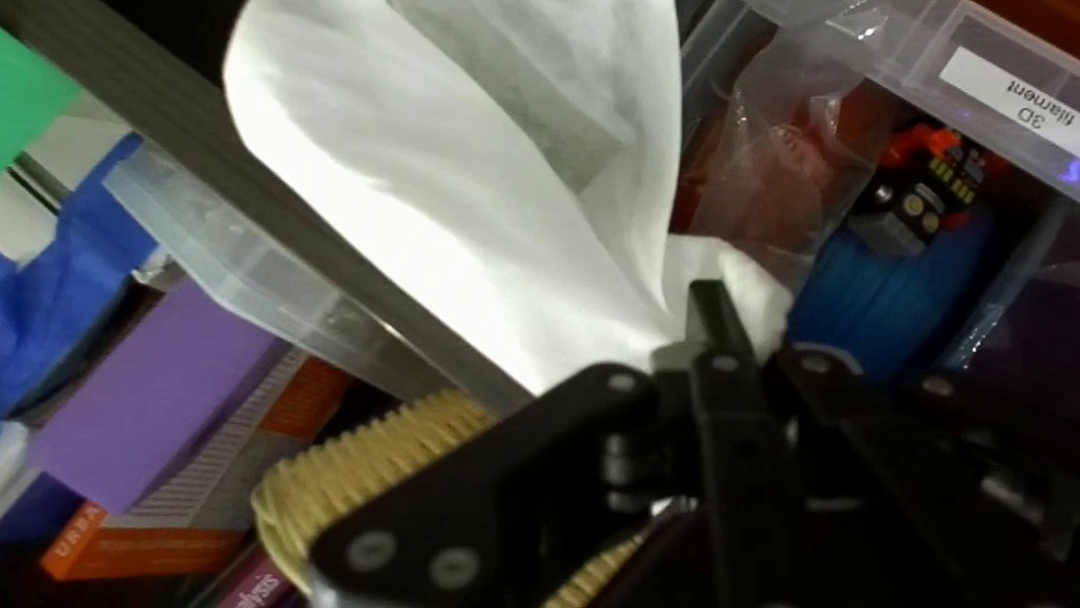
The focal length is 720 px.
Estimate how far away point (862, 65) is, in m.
0.301
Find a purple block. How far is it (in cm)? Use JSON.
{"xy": [174, 379], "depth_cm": 23.6}
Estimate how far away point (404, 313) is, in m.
0.201
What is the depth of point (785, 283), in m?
0.316
